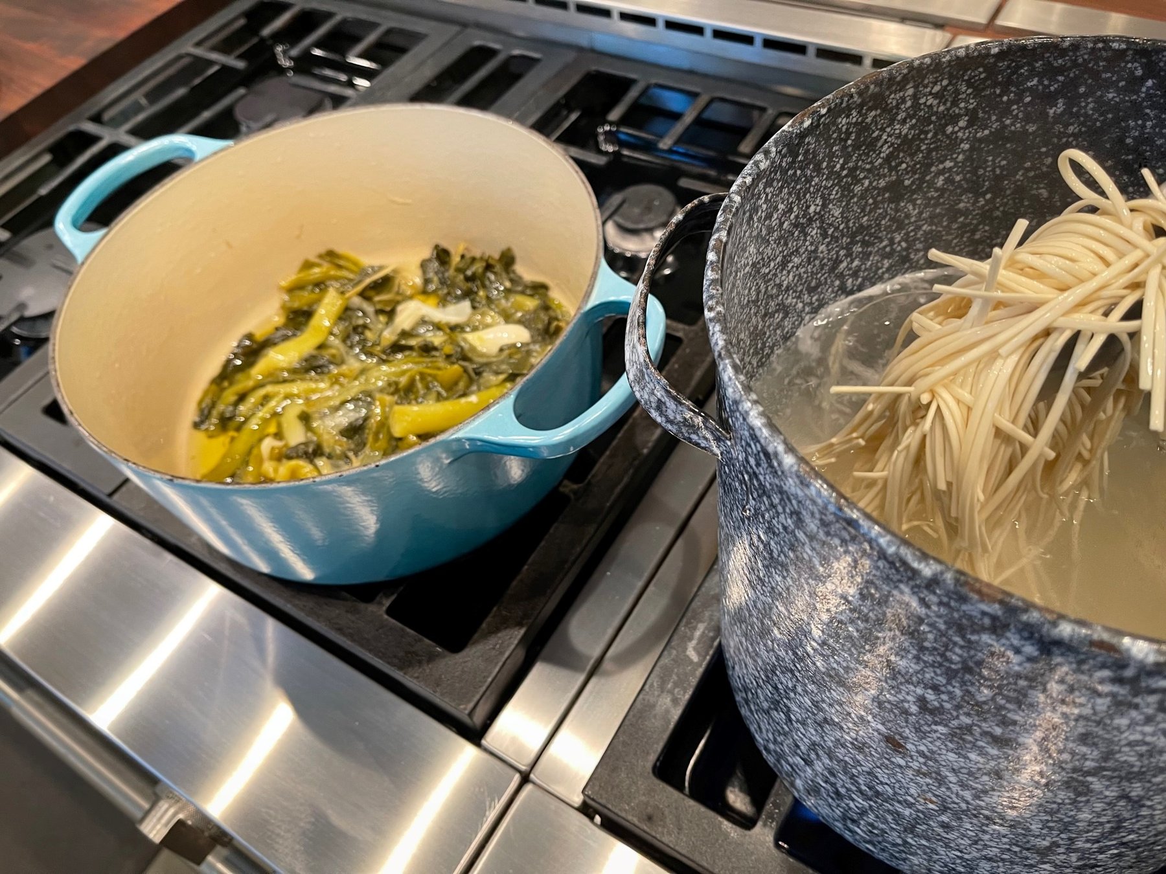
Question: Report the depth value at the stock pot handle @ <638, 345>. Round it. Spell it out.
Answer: forty centimetres

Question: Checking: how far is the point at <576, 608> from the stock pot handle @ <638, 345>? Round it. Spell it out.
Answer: twenty-two centimetres

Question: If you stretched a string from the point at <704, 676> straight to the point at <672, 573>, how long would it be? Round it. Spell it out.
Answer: six centimetres

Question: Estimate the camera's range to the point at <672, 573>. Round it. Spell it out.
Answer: fifty-eight centimetres

